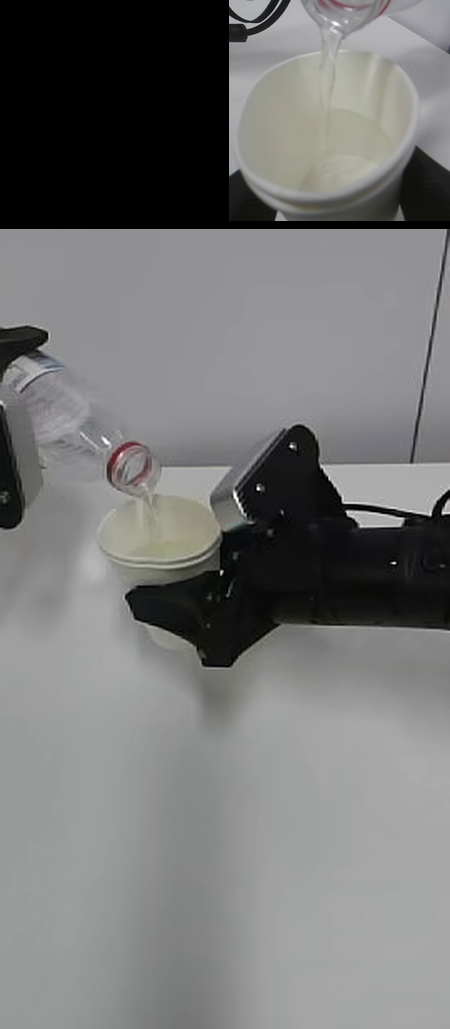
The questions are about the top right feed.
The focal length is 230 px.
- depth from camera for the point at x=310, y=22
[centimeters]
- Around 45.9cm.
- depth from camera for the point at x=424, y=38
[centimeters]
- Around 42.7cm.
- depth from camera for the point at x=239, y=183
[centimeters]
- Around 7.7cm.
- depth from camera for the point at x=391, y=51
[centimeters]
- Around 37.8cm.
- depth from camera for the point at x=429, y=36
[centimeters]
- Around 41.5cm.
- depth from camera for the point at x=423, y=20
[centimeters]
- Around 41.4cm.
